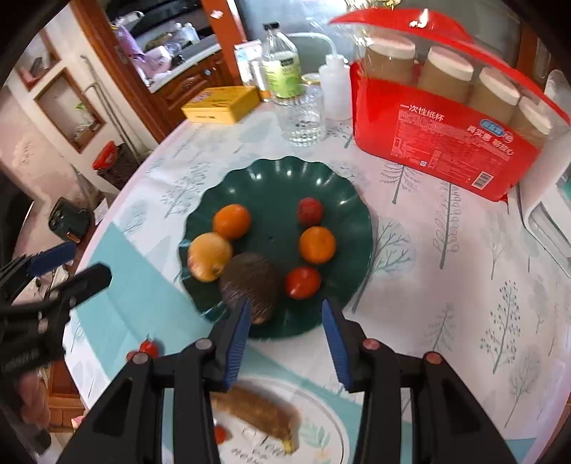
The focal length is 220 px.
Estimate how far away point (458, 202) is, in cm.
24.6
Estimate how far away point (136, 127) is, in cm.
102.9
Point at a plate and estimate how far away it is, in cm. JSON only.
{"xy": [270, 187], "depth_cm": 30.0}
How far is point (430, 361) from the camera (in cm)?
6.2
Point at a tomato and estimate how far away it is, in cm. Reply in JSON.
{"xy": [302, 281], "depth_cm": 21.7}
